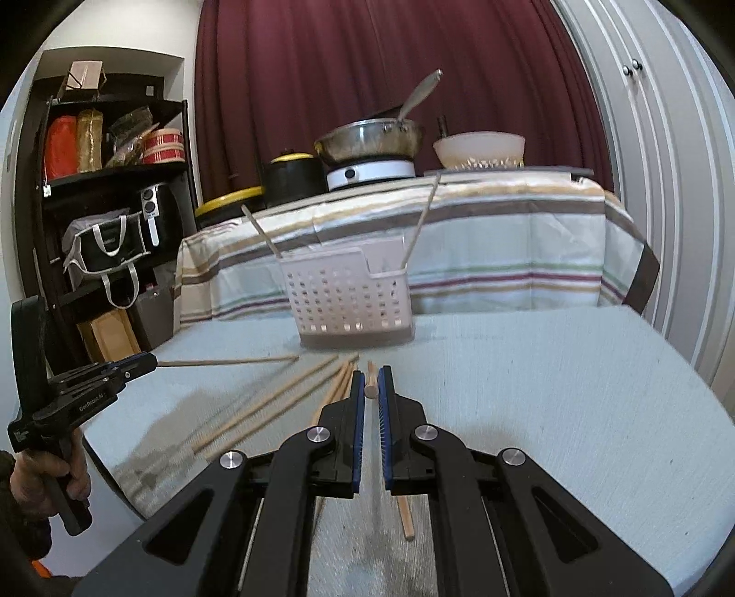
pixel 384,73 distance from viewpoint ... 80.5 cm
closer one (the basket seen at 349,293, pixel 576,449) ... pixel 576,449
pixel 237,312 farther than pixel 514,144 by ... 26.4 cm
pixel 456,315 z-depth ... 45.3 cm
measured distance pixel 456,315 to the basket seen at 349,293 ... 18.7 cm
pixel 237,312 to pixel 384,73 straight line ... 102.4 cm
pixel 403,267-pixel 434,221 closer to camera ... pixel 403,267
